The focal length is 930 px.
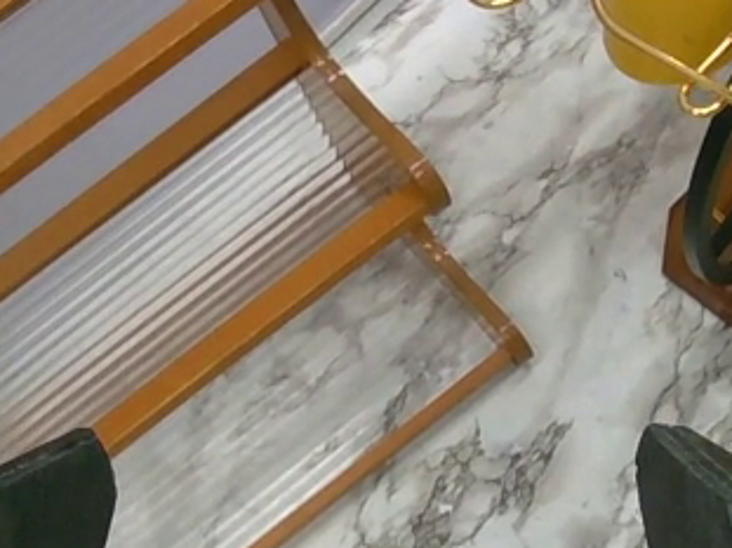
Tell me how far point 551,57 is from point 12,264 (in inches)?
15.68

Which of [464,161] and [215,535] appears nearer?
[215,535]

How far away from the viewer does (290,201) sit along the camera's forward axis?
2.226ft

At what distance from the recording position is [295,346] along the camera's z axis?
62.7 centimetres

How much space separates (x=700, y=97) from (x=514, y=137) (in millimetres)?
140

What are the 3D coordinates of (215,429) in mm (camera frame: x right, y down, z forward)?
(-99, 104, 615)

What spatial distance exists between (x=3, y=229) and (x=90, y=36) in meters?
0.142

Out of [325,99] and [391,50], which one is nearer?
[325,99]

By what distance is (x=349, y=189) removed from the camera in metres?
0.663

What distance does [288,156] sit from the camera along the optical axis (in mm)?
699

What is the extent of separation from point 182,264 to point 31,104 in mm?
239

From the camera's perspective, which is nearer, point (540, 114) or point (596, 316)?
point (596, 316)

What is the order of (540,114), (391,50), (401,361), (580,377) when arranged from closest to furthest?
(580,377) → (401,361) → (540,114) → (391,50)

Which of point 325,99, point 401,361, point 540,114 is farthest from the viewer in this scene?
point 540,114

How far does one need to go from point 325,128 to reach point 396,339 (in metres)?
0.144

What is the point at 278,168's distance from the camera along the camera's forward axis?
0.695 metres

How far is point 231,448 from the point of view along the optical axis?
606mm

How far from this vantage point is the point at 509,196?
0.635 m

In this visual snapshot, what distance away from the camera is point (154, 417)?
450 mm

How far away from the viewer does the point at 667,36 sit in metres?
0.483

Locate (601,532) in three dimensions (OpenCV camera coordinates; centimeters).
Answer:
(13.6, 14.9, 51.7)

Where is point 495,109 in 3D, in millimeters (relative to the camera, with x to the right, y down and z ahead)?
(94, -118, 671)

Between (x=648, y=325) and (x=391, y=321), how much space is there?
166 mm
